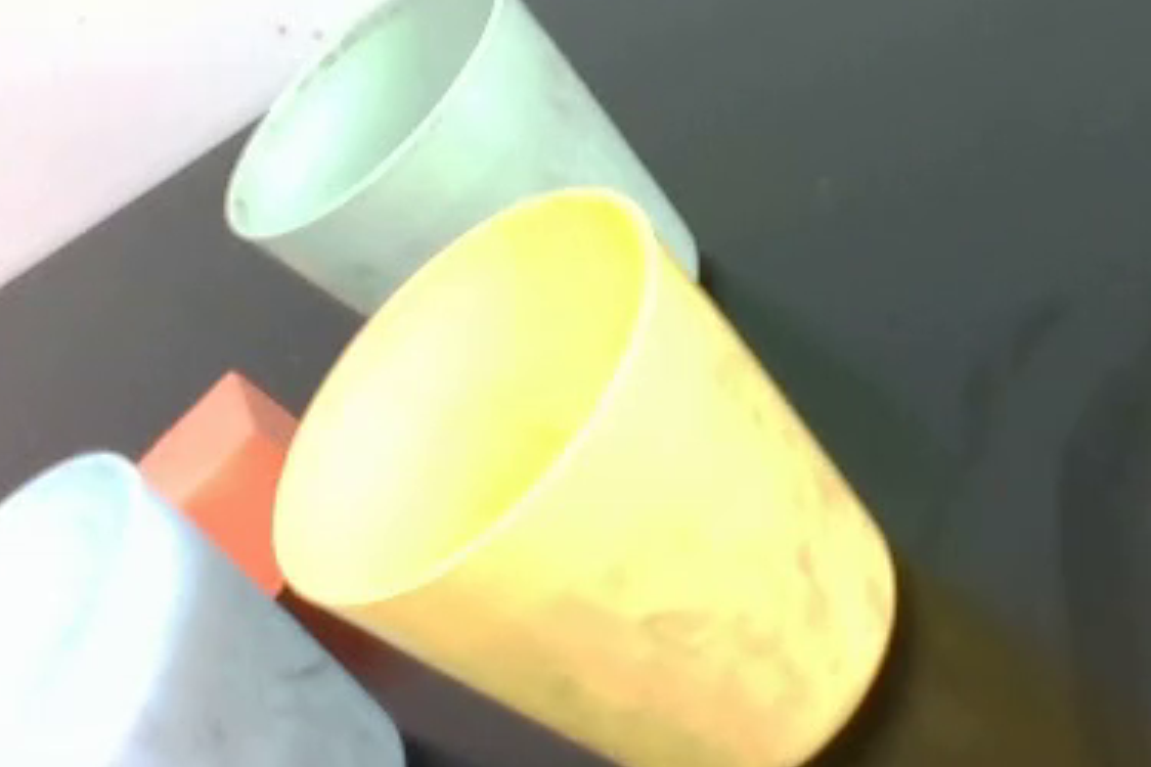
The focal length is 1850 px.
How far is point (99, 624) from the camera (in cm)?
31.9
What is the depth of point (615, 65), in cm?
51.0
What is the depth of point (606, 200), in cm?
29.8
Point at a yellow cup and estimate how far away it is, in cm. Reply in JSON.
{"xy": [550, 486], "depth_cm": 25.5}
